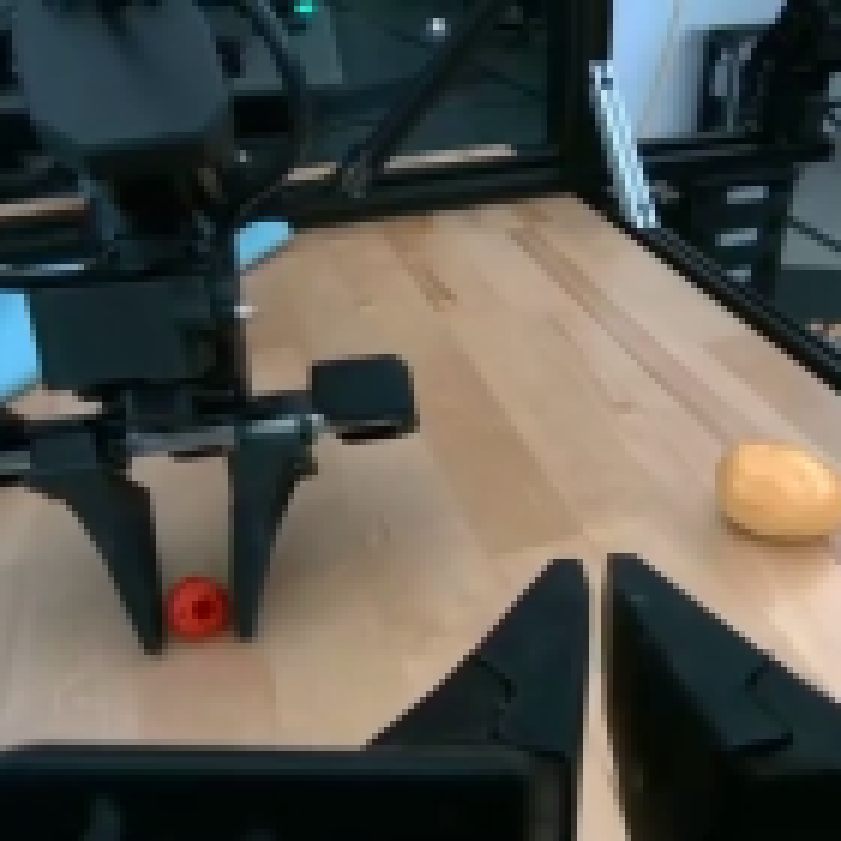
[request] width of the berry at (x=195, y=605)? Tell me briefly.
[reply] About 2.3 cm, judging by the image.
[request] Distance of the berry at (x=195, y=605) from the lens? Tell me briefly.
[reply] 31.0 cm or so.
